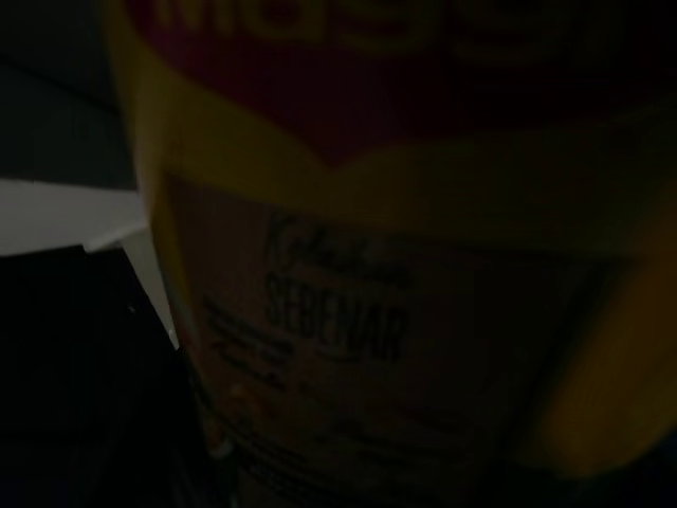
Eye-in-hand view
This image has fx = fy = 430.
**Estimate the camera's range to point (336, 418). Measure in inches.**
3

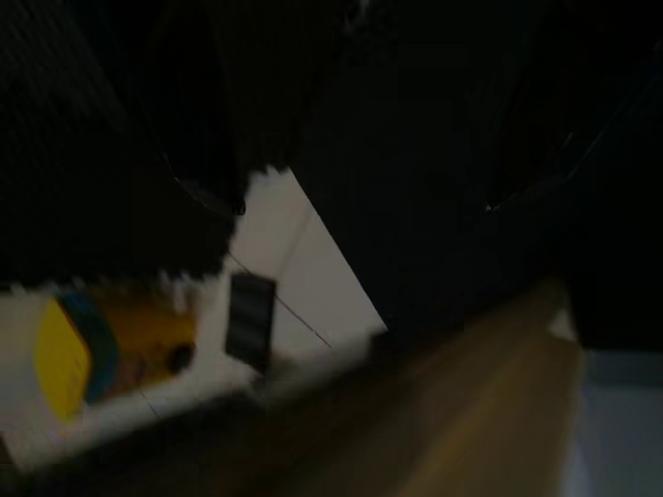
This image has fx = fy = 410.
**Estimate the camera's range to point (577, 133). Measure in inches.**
3

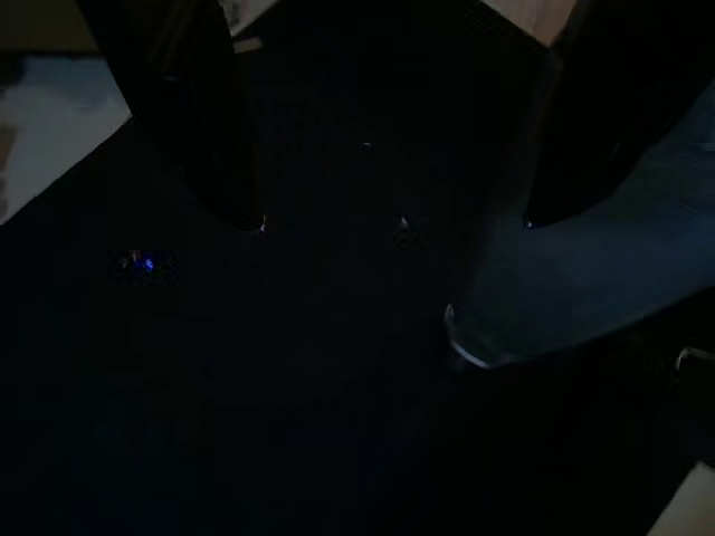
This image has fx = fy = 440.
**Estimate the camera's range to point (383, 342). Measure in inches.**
19

